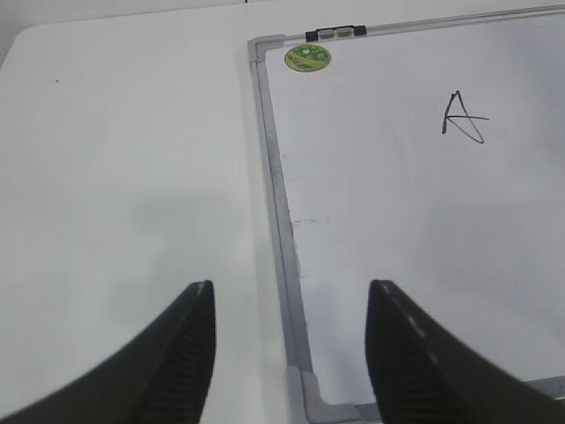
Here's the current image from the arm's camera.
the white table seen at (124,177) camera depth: 41.2 cm
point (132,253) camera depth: 36.0 cm
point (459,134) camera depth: 41.6 cm
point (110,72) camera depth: 51.5 cm
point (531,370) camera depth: 28.4 cm
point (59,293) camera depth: 34.1 cm
